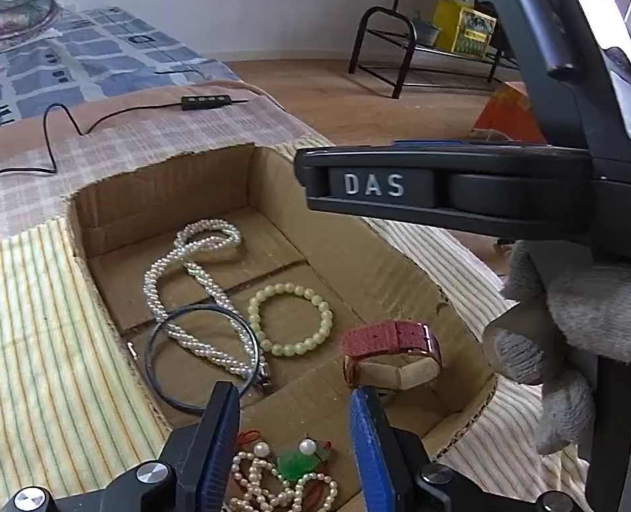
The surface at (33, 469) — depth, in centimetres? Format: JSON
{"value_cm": 16.4}
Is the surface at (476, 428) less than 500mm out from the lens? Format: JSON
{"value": true}
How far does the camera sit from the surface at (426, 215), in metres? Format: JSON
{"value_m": 0.096}
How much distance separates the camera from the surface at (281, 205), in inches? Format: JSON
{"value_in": 13.1}
